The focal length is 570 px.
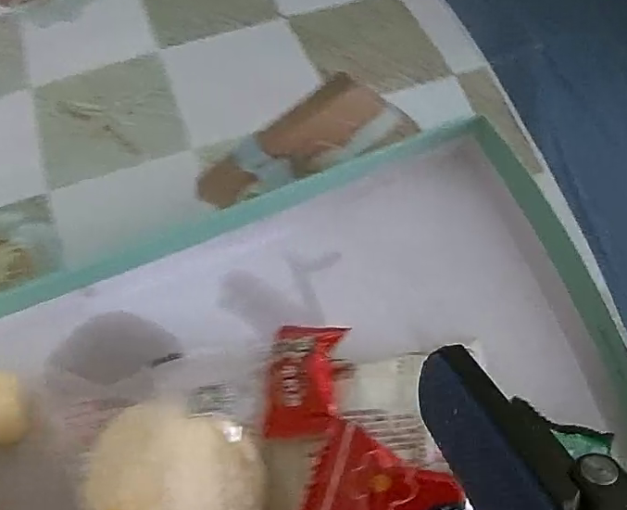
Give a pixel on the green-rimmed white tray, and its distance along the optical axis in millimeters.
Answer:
(539, 212), 219 millimeters

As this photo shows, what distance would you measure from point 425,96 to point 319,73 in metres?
0.05

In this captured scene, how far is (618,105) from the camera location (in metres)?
0.28

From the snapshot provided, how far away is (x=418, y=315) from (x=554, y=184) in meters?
0.10

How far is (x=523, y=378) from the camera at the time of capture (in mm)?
217

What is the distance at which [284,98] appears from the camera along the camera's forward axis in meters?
0.25

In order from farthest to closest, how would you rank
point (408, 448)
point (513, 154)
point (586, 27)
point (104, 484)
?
point (586, 27)
point (513, 154)
point (408, 448)
point (104, 484)

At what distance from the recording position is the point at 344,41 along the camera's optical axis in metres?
0.27

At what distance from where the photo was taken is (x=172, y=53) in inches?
10.04

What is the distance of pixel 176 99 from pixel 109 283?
9.4 centimetres

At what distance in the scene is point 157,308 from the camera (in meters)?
0.21

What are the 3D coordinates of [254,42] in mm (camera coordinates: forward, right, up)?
(261, -26, 102)

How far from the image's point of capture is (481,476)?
9.0 centimetres

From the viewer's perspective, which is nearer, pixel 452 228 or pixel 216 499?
pixel 216 499

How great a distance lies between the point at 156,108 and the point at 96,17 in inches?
2.79

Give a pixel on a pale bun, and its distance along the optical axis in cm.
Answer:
[178,472], 15.2 cm

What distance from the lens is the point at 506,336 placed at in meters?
0.22

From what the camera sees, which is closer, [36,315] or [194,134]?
[36,315]

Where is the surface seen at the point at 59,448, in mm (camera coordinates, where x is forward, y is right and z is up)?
(187, -89, -74)
